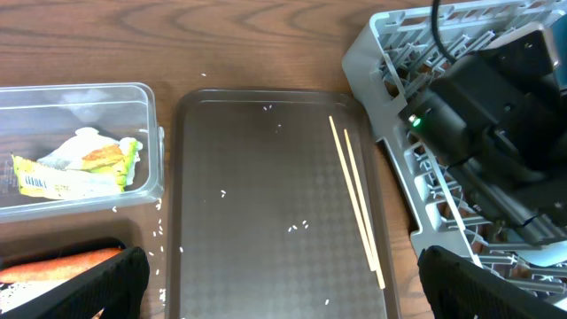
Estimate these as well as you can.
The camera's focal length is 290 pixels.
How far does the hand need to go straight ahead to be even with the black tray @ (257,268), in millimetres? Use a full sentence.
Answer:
Along the gripper's pointing direction, the black tray @ (257,268) lies ahead of the fingertips by 207 mm.
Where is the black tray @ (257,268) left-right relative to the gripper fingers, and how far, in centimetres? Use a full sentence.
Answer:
To line the gripper up with the black tray @ (257,268), it needs to move 3.7 cm to the left.
